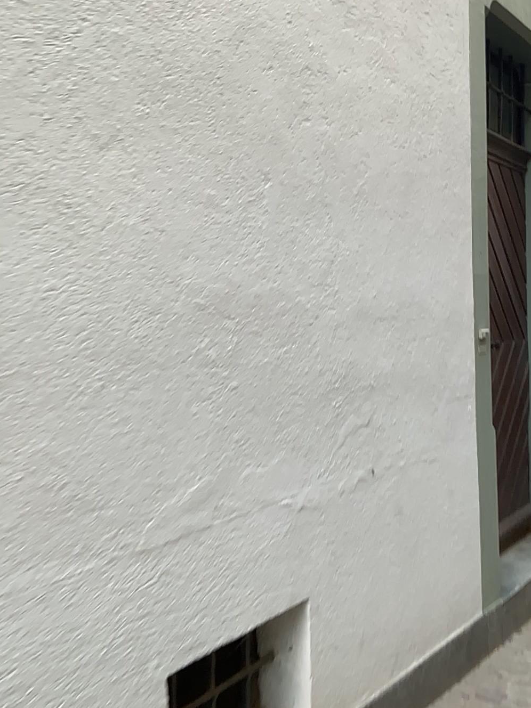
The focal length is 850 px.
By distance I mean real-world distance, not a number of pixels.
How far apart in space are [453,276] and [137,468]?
1.92 m

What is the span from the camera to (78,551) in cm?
181

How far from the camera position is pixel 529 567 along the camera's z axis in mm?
4350

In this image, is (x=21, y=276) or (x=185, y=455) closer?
(x=21, y=276)

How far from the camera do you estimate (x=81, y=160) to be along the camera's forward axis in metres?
1.81

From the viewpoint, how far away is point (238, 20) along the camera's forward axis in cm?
225

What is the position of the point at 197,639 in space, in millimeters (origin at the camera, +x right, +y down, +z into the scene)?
(-164, 694, 2129)

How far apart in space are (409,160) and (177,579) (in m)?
1.80

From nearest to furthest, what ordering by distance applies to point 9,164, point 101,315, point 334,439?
point 9,164 → point 101,315 → point 334,439

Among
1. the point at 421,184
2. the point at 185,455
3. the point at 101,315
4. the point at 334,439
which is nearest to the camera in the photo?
the point at 101,315

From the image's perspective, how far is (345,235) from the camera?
2.75 meters

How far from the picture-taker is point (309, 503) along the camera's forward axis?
2579 mm

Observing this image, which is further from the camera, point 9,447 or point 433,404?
point 433,404

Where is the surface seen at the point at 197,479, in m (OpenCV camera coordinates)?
(-0.17, 0.31, 2.14)

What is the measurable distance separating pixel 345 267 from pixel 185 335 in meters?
0.83

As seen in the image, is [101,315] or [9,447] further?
[101,315]

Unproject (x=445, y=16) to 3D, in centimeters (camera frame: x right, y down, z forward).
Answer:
(74, -138, 341)

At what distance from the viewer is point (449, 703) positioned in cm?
324

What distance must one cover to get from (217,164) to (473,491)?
2.06 metres

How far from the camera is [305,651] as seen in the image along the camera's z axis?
257cm

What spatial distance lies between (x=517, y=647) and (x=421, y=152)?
222 cm

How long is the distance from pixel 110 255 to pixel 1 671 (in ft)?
2.80

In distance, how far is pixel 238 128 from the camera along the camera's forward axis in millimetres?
2266
